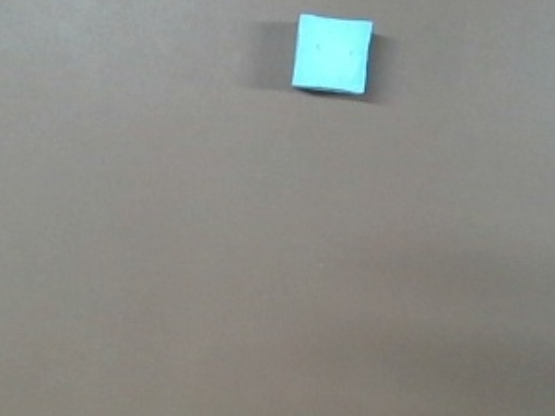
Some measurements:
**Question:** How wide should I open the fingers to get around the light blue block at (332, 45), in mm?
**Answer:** Approximately 59 millimeters.

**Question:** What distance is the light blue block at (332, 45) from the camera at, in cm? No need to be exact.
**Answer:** Approximately 60 centimeters.

